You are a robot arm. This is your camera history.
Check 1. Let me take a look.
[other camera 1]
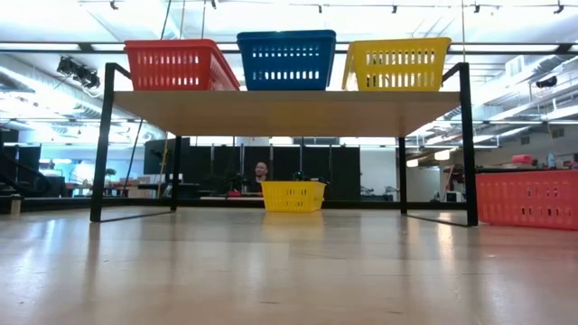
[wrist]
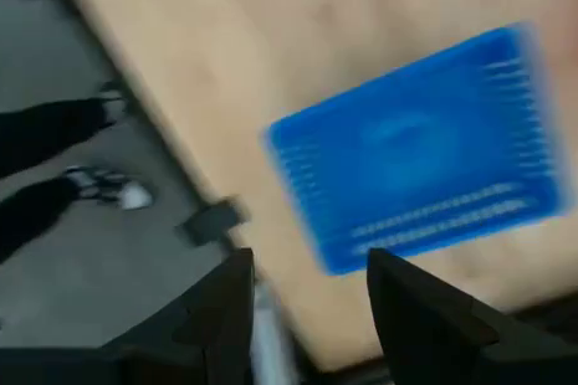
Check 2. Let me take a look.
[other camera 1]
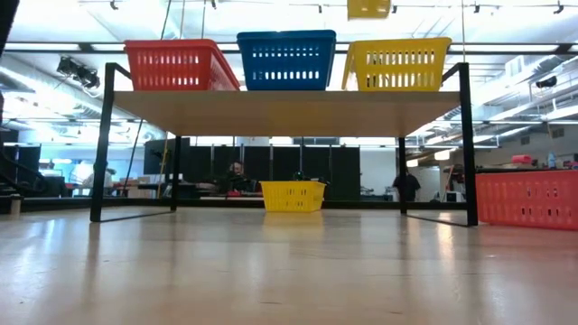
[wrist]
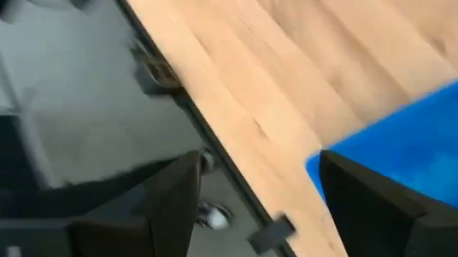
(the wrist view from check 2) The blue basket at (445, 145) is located twenty-two centimetres from the end effector's fingertips.
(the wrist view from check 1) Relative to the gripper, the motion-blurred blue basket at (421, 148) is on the right.
